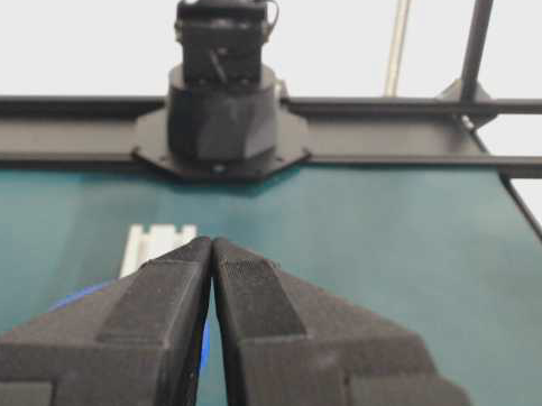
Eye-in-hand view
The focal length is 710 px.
Q: Give me the depth of the point at (14, 40).
A: Roughly 107.6 centimetres from the viewpoint.
Q: Depth reading at the point at (400, 159)?
A: It's about 88.4 centimetres away.
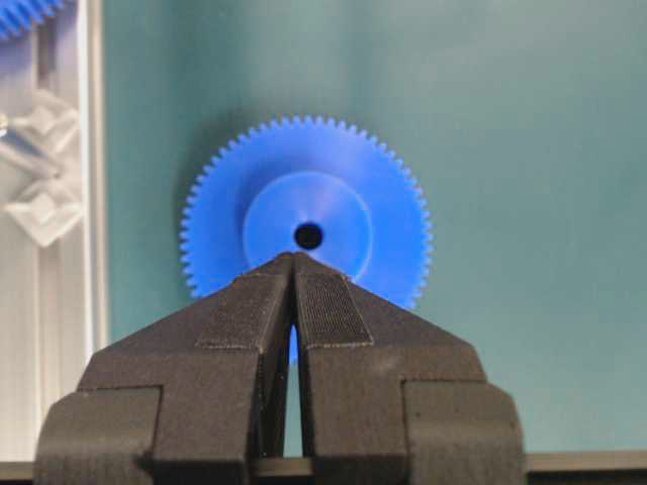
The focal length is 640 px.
Q: Give me the depth of the point at (552, 357).
A: Roughly 28.9 centimetres from the viewpoint.
Q: Depth reading at the point at (561, 333)?
A: It's about 29.0 centimetres away.
